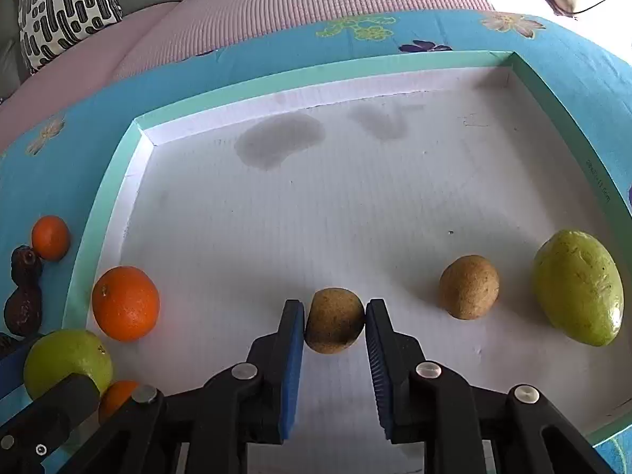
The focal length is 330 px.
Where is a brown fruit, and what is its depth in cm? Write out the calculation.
Pixel: (336, 315)
Opposite edges: (328, 354), (344, 289)
Size in the image = √((344 - 328)² + (354 - 289)²) = 67 px
Physical size ≈ 2.6 cm
Depth = focal length · physical size / size in the image = 330 · 2.6 / 67 = 12.8 cm
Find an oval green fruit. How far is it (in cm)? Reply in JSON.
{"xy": [577, 278], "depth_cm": 9.7}
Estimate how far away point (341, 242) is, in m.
0.162
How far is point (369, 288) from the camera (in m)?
0.147
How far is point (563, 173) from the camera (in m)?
0.158
